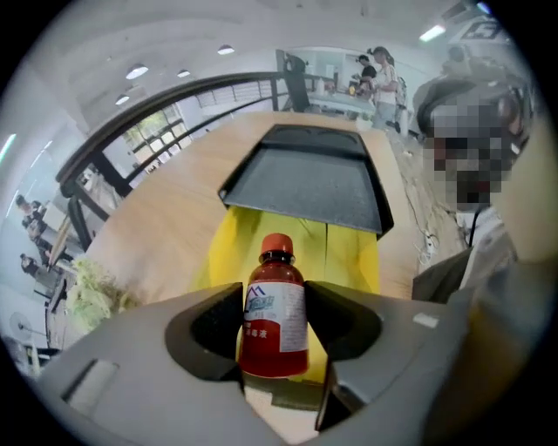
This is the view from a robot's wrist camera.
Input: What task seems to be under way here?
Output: Moving a bottle into or out of a container
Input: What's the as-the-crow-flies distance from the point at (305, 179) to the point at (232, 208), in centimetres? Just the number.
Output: 11.1
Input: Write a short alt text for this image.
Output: A wide-angle view of a gripper holding a red-capped bottle above a wooden table.
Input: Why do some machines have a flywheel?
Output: A flywheel stores spinning energy and helps keep the machine's speed steady.
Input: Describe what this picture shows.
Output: A gripper holds a small reddish-brown bottle with a red cap over a yellow container with a dark tray-like part on a wooden table, with people in the background of a bright room.
